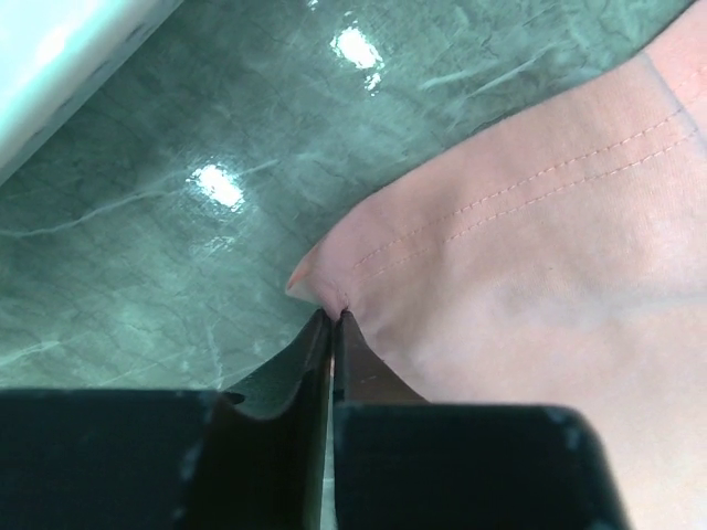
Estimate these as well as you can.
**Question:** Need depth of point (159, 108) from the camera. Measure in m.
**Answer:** 0.125 m

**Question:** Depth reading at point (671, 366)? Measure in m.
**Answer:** 0.172 m

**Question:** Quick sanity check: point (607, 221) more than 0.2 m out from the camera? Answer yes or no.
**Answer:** no

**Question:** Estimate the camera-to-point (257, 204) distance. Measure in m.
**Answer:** 0.137 m

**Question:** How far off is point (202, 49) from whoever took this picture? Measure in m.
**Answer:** 0.120 m

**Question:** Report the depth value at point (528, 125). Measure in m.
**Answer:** 0.134 m

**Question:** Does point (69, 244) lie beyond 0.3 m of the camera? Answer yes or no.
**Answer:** no

